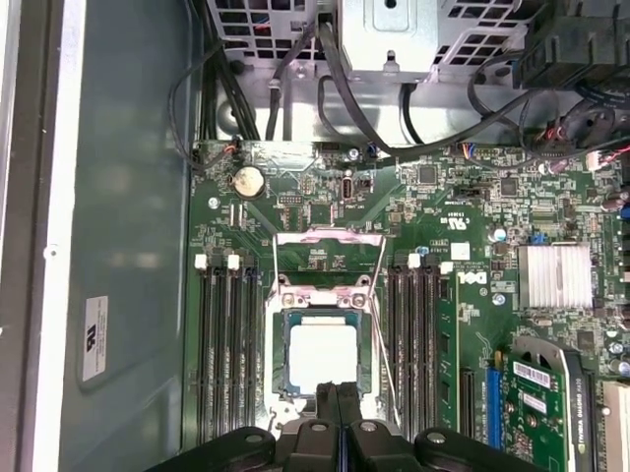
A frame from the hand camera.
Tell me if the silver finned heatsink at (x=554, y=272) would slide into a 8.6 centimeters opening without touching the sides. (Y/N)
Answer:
Y.
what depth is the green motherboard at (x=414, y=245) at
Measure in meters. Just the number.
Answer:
0.267
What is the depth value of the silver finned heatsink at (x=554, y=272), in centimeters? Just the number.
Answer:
25.9
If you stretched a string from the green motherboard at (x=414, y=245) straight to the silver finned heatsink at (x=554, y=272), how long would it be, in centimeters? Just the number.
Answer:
9.4
